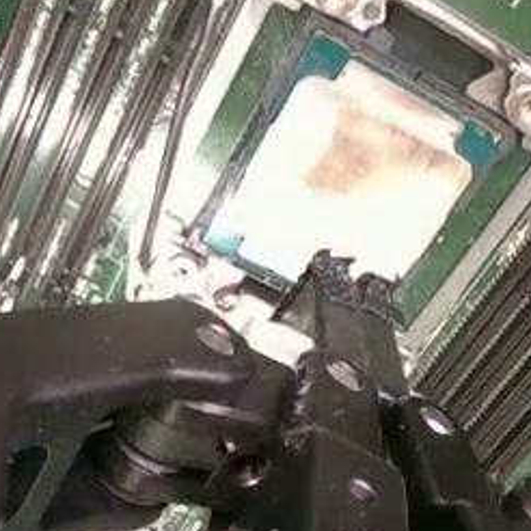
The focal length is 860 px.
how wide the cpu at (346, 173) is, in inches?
1.7 inches.
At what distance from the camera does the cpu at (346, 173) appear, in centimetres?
18.2 centimetres.
